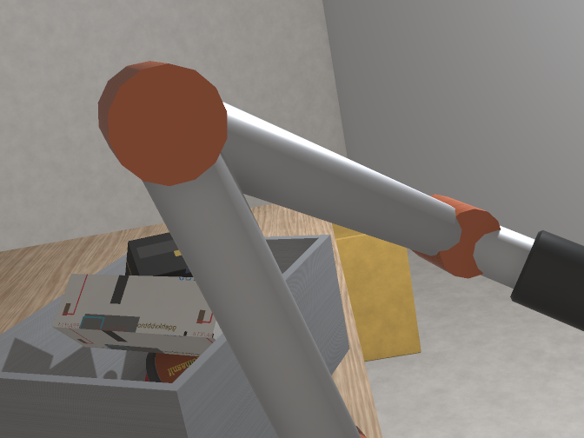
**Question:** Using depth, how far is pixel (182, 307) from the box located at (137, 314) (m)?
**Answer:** Approx. 0.056 m

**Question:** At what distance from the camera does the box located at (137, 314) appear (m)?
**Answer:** Approx. 0.820 m

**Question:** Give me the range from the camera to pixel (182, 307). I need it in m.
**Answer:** Approx. 0.802 m

